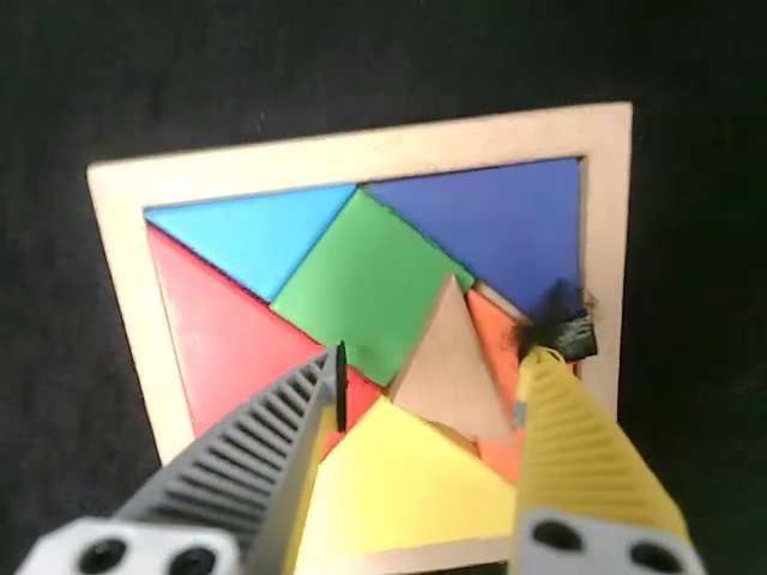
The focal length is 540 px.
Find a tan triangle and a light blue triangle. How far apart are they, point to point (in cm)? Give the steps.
Tan triangle: pixel (446, 386), depth ≈ 13.5 cm
Light blue triangle: pixel (257, 238), depth ≈ 12.3 cm
Gap in the image plane ≈ 5.7 cm
Depth gap = 13.5 - 12.3 = 1.2 cm
Distance = √(gap in the image plane² + depth gap²) = √(5.7² + 1.2²) = 5.8 cm
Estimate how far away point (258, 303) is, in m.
0.13
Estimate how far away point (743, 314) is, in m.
0.14
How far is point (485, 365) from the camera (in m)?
0.13
